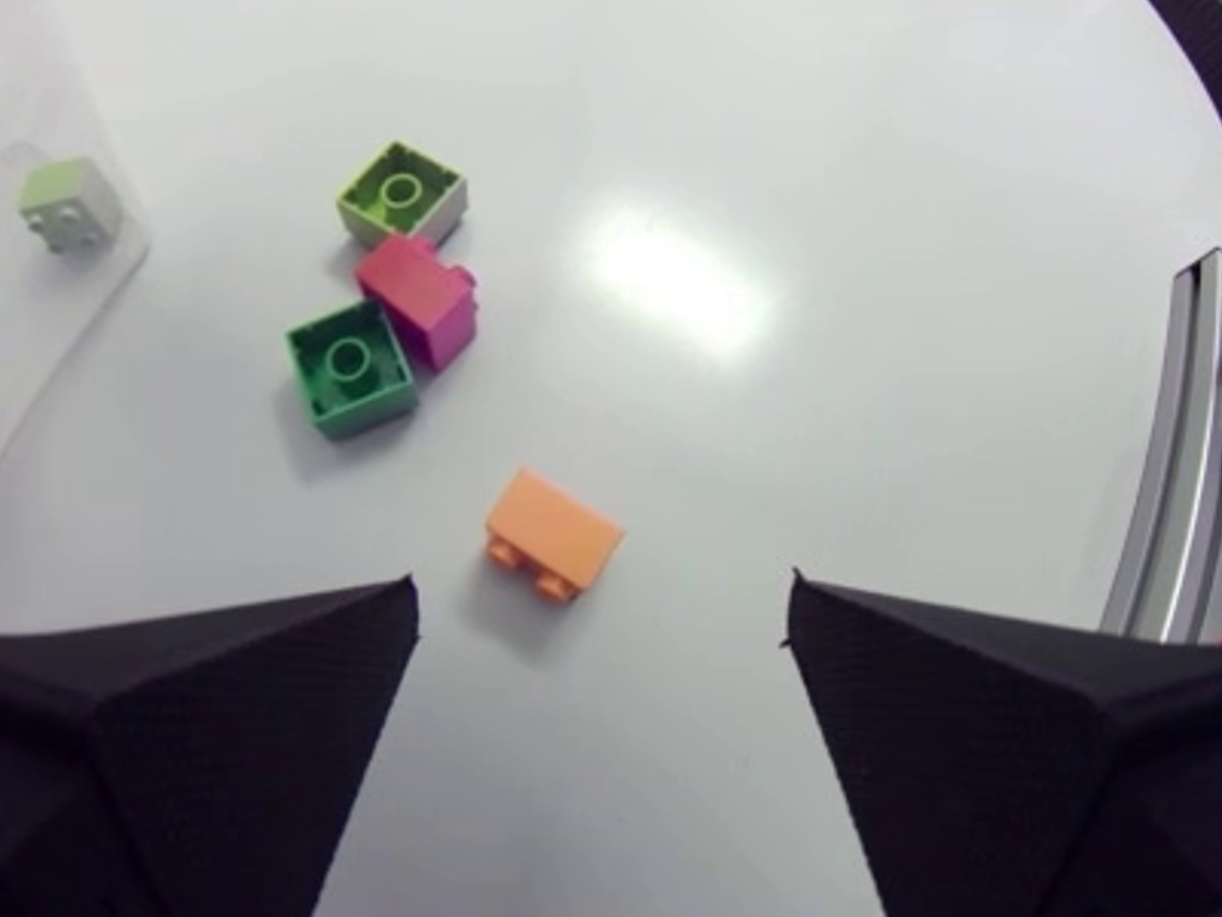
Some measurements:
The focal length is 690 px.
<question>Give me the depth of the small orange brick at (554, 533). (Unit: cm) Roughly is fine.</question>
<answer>It's 17 cm away.</answer>
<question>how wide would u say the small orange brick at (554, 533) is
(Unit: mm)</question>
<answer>31 mm</answer>
